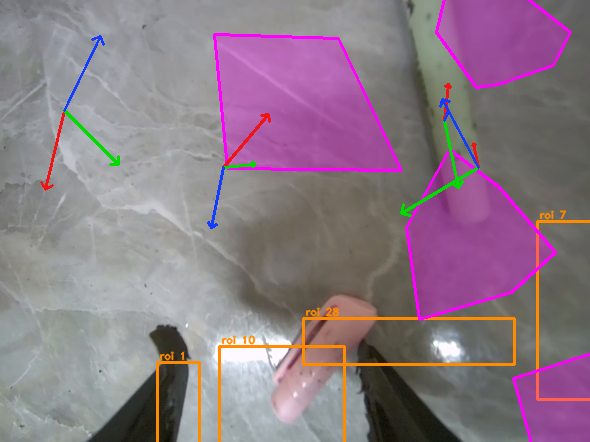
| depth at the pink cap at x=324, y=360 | 10cm |
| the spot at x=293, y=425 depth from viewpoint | 11cm |
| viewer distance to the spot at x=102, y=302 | 14cm |
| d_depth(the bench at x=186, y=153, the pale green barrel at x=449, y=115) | 3cm |
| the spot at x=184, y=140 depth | 11cm |
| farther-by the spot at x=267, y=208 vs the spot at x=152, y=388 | 4cm |
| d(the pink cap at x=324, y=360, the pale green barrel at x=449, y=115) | 9cm |
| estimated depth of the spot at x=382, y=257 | 10cm |
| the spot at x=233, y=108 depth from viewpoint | 11cm |
